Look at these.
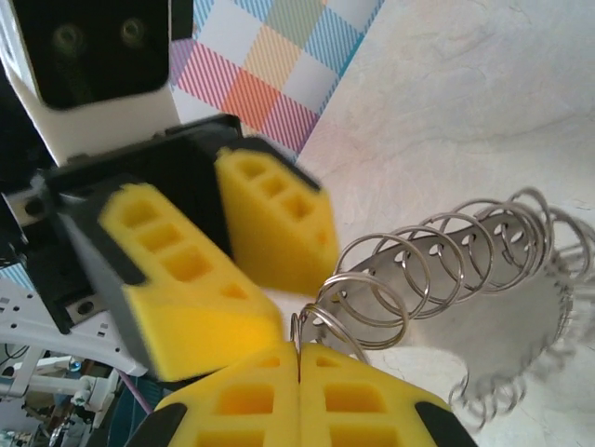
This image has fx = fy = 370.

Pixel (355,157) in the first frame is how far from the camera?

about 51.2 cm

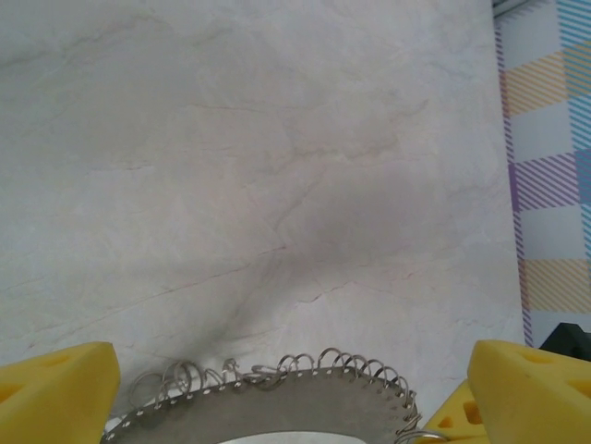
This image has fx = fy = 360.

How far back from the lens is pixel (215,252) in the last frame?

about 25.4 cm

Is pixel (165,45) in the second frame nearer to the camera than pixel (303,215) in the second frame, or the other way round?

pixel (165,45) in the second frame

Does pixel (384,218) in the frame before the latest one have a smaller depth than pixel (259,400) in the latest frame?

no

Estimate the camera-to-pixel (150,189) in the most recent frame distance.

about 23.0 cm

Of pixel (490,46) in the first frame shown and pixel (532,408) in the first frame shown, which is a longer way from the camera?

pixel (490,46) in the first frame shown

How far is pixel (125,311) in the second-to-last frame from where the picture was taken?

about 9.5 cm

